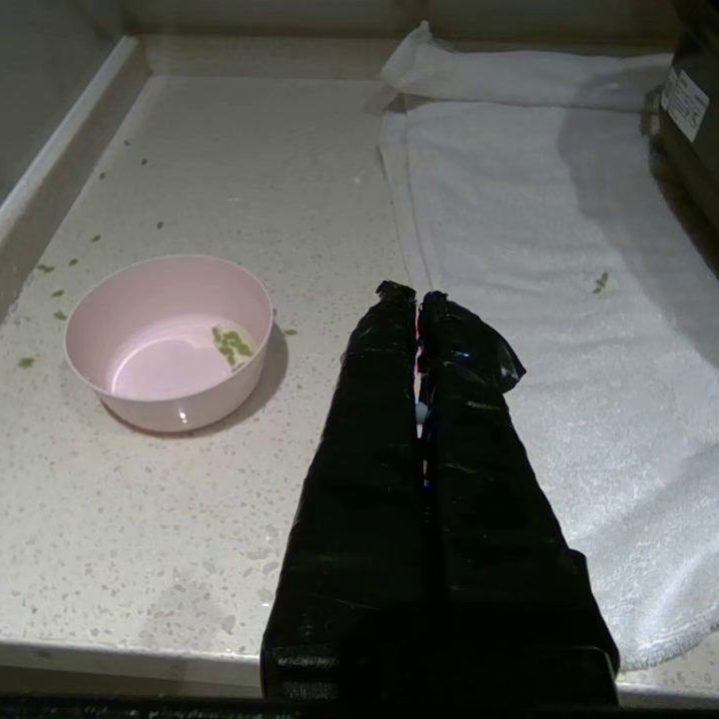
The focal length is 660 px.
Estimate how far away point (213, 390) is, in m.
0.349
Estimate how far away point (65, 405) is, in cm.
39.2
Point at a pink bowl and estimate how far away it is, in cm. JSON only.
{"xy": [168, 326], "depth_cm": 42.2}
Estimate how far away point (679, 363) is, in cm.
39.9
